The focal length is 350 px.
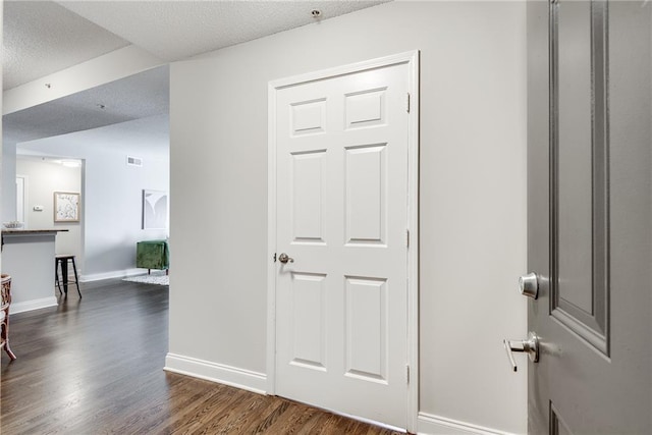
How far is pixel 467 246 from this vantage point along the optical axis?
1815 mm

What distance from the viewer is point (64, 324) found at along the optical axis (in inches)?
155

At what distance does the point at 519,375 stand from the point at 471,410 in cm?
31

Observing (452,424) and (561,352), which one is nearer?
(561,352)

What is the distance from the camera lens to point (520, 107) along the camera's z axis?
1707 millimetres

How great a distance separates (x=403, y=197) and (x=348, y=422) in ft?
4.38

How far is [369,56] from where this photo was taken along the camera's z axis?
2043 mm

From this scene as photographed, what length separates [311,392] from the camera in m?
2.18

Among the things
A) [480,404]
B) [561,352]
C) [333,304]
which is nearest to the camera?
[561,352]

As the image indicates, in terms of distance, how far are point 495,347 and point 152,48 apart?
2957 mm

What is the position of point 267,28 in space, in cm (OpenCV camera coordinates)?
(-38, -124, 228)

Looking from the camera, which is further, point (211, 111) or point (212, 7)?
point (211, 111)

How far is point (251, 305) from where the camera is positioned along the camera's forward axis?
241cm

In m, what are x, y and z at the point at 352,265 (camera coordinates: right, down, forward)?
(0.16, 0.29, 2.07)

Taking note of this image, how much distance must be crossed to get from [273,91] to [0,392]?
105 inches

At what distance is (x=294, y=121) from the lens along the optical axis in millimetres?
2256

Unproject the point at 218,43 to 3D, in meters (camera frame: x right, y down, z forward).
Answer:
(-0.76, -1.24, 2.47)

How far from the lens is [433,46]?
6.21 ft

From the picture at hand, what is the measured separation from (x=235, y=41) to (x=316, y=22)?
2.02 feet

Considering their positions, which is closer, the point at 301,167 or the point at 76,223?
the point at 301,167

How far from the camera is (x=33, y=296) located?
455 cm

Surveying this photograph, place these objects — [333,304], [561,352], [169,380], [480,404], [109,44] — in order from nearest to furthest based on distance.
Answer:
[561,352], [480,404], [333,304], [169,380], [109,44]

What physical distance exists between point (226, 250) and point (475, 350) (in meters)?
1.72
